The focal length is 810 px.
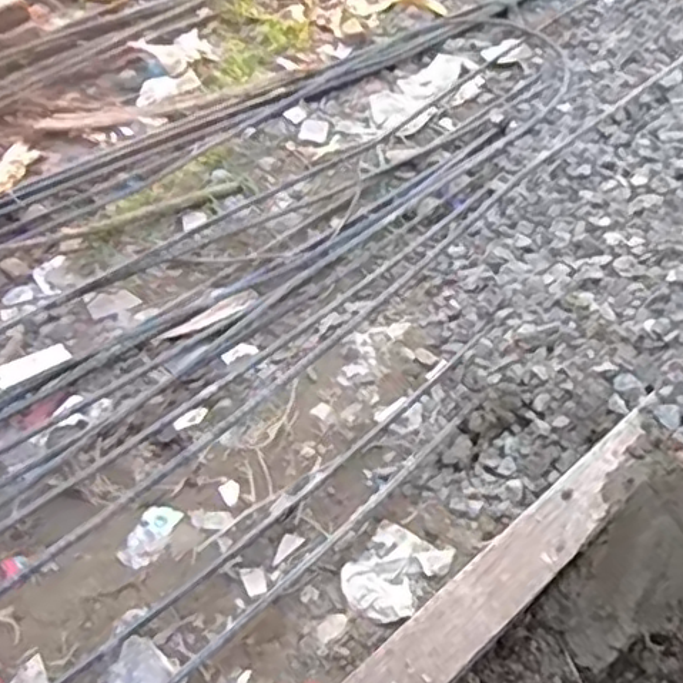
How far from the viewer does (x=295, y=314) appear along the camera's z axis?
1.148 meters

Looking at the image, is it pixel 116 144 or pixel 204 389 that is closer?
pixel 204 389

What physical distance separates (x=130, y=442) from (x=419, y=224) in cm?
56.6

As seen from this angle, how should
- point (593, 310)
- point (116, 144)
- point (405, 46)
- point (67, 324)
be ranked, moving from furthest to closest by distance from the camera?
point (405, 46) > point (116, 144) > point (67, 324) > point (593, 310)

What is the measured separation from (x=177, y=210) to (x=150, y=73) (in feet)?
1.323

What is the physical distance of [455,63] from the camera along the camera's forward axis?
1.619 metres

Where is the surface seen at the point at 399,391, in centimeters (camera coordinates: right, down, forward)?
(7.7, 6.6, 107.7)

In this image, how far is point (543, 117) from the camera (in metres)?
1.417

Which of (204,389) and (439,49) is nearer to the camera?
(204,389)

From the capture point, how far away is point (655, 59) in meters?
1.386

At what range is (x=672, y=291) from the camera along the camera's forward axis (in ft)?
3.178

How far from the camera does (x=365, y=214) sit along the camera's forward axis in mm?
1289

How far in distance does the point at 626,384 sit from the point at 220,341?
52.1 cm

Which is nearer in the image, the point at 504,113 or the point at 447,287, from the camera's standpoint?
the point at 447,287

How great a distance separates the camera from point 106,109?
4.844 ft

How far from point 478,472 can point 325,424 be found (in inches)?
7.90

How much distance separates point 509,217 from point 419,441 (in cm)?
41.7

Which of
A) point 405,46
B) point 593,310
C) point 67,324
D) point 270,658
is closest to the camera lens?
point 270,658

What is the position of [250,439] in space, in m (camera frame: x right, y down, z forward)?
(-0.115, 0.124, 1.019)

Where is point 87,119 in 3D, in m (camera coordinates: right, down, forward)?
(-0.459, -0.402, 1.457)

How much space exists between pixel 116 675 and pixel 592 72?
1.235 m

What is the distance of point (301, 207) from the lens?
1.309 m

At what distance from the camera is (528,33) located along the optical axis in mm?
1672
